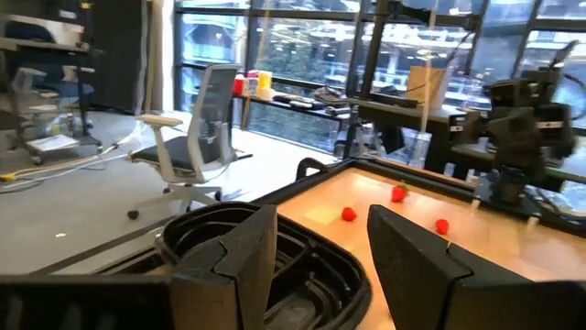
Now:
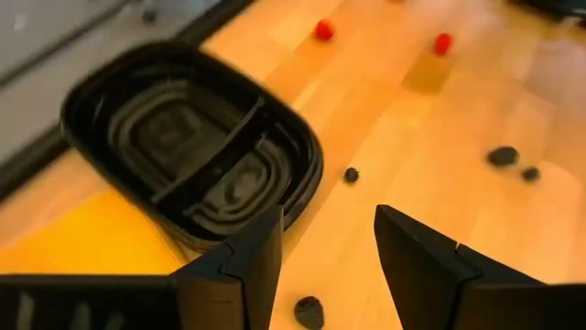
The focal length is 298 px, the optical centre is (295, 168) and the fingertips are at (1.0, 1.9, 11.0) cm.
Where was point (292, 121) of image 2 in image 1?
[341, 256]
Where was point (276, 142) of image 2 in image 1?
[323, 280]
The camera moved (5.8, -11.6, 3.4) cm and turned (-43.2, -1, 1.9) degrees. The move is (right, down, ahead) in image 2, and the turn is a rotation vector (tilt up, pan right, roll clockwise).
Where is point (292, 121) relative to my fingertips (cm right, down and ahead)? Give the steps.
Same point in image 1: (341, 256)
Lens distortion: small
With the camera's turn undone = (341, 256) rotated by (43.2, 1, -1.9) degrees = (349, 16)
Disparity in y = 16 − 121 = -105 px
Pixels from centre = 16 − 168 = -152 px
Depth = (focal length × move down − pixels from centre × move ahead) ÷ disparity = (298 × (-11.6) − (-152) × 3.4) ÷ (-105) = (-3456.8 − (-516.8)) ÷ (-105) = -2940 ÷ (-105) = 28.0 cm
Right of the camera = (x − centre x) × depth ÷ focal length = (292 − 295) × 28.0 ÷ 298 = -0.3 cm
Down from the camera = (y − centre y) × depth ÷ focal length = (121 − 168) × 28.0 ÷ 298 = -4.4 cm
Offset = (right, down, depth) − fingertips = (-0.3, -4.4, 28.0) − (1.0, 1.9, 11.0) = (-1.3, -6.3, 17.0) cm
Is that point where the fingertips would close? no
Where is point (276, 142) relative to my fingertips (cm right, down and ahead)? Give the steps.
Same point in image 1: (323, 280)
Lens distortion: small
With the camera's turn undone = (323, 280) rotated by (43.2, 1, -1.9) degrees = (329, 43)
Disparity in y = 43 − 142 = -99 px
Pixels from centre = 43 − 168 = -125 px
Depth = (focal length × move down − pixels from centre × move ahead) ÷ disparity = (298 × (-11.6) − (-125) × 3.4) ÷ (-99) = (-3456.8 − (-425)) ÷ (-99) = -3031.8 ÷ (-99) = 30.6 cm
Right of the camera = (x − centre x) × depth ÷ focal length = (276 − 295) × 30.6 ÷ 298 = -2.0 cm
Down from the camera = (y − centre y) × depth ÷ focal length = (142 − 168) × 30.6 ÷ 298 = -2.7 cm
Offset = (right, down, depth) − fingertips = (-2.0, -2.7, 30.6) − (1.0, 1.9, 11.0) = (-3.0, -4.6, 19.6) cm
Is that point where the fingertips would close? no
